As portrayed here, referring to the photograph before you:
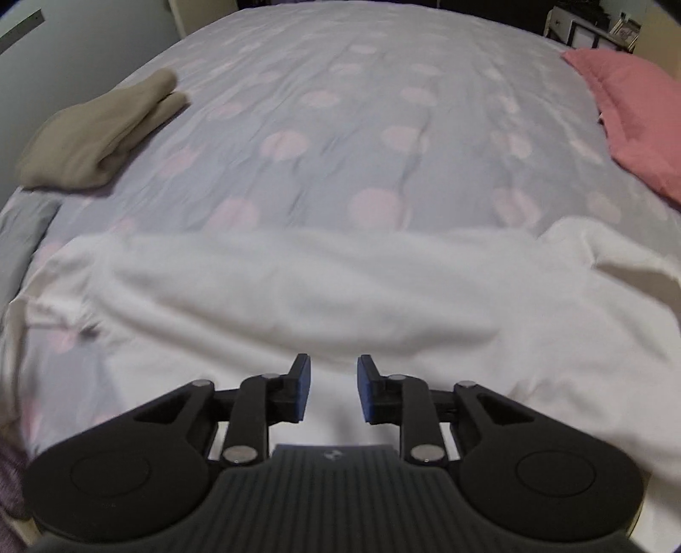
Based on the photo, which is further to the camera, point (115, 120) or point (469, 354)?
point (115, 120)

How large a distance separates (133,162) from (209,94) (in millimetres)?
232

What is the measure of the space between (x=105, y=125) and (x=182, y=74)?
37.0 centimetres

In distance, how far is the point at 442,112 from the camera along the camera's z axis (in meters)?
0.456

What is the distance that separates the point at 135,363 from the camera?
27.8cm

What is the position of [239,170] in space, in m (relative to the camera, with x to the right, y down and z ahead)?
(-0.135, -0.162, 0.404)

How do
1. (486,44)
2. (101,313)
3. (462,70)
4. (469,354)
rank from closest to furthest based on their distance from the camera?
1. (469,354)
2. (101,313)
3. (462,70)
4. (486,44)

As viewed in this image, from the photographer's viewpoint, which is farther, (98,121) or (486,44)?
(486,44)

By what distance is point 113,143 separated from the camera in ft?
1.270

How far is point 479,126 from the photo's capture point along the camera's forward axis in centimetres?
43.6

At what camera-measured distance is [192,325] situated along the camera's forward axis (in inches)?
11.54

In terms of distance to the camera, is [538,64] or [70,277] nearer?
[70,277]

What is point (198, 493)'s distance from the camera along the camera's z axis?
44 millimetres

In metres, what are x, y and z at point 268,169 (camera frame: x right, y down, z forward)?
(-0.092, -0.159, 0.400)

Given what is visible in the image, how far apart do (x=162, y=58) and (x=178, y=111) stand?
2.083ft

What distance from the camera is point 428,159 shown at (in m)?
0.397

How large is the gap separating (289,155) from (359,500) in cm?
43.5

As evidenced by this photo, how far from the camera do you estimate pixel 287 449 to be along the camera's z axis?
0.059m

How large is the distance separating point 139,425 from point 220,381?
8.66 inches

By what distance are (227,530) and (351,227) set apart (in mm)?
328

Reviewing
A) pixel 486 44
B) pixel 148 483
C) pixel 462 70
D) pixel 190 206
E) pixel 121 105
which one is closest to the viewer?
pixel 148 483

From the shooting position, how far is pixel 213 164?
416 millimetres

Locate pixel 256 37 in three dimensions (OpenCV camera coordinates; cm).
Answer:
(-25.1, -77.7, 73.6)
